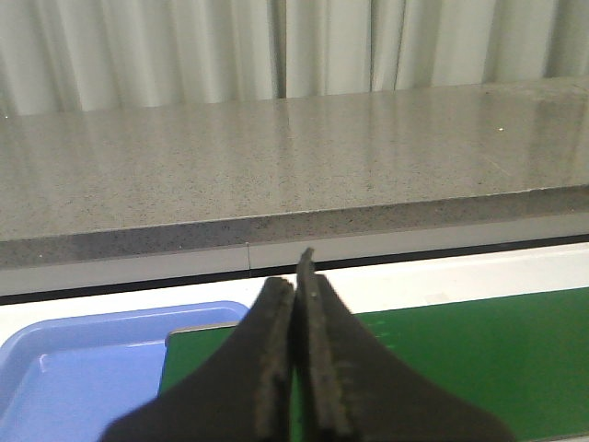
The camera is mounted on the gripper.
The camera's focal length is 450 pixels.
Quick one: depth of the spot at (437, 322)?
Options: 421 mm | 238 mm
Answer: 421 mm
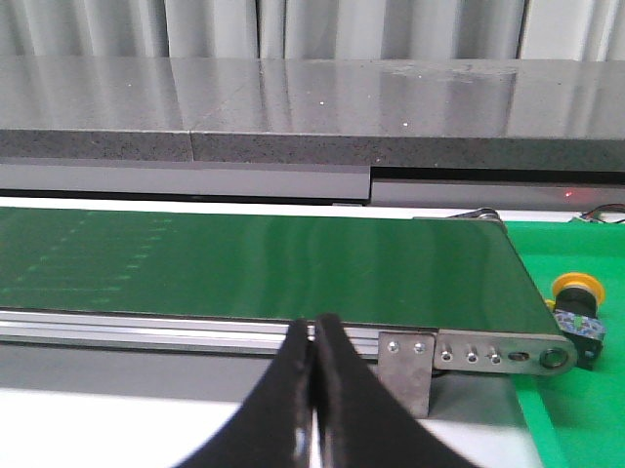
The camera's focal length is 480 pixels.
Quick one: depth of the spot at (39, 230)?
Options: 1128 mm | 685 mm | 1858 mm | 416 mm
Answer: 416 mm
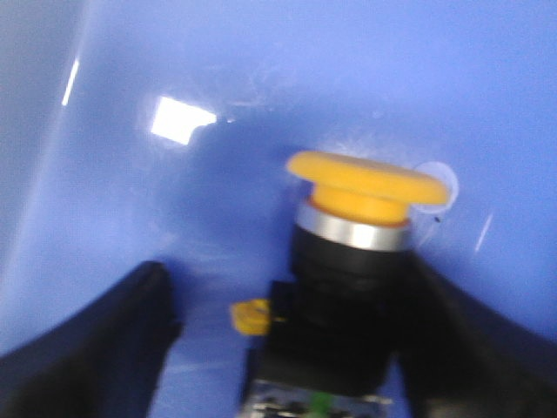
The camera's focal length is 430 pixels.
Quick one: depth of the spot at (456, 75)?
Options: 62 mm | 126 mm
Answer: 126 mm
